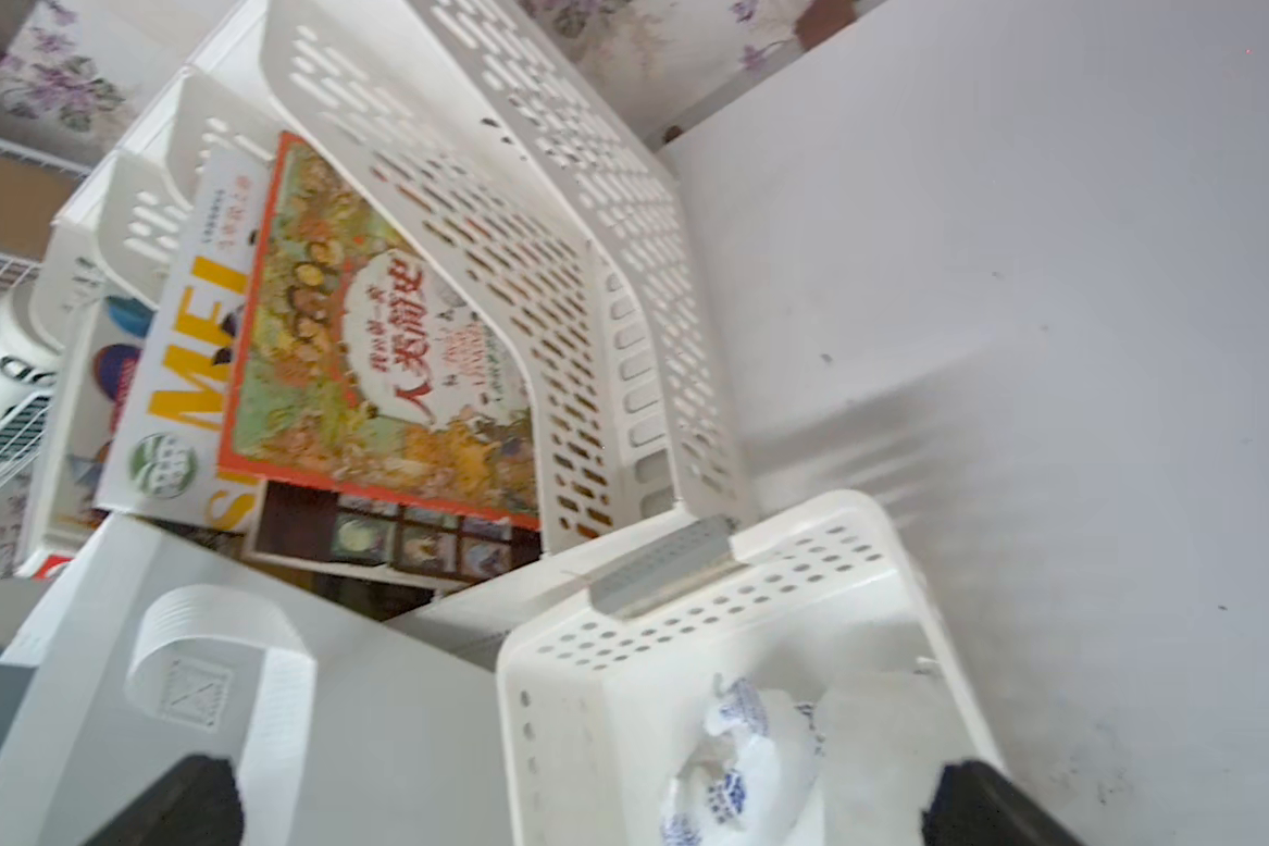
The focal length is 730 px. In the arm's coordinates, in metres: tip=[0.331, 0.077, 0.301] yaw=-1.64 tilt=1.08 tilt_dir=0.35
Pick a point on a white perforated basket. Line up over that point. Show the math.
White perforated basket: pixel (540, 750)
Going straight down, the gripper lands at: (1001, 788)
Error right in the image ≈ -0.193 m
Error up in the image ≈ 0.014 m
Image right, in the arm's axes = (cos(yaw), sin(yaw)) = (cos(-1.64), sin(-1.64)) = (-0.069, -0.998)
Image up, in the arm's axes = (-sin(yaw), cos(yaw)) = (0.998, -0.069)
Move = error right * image right + error up * image up = -0.193 * (-0.069, -0.998) + 0.014 * (0.998, -0.069) = (0.027, 0.192) m
New position = tip + move = (0.331, 0.077) + (0.027, 0.192) = (0.358, 0.269) m
Length of the move = sqrt(0.027^2 + 0.192^2) = 0.194 m
Lined up to begin with (within 0.02 m)? 0.194 >= 0.02, so no
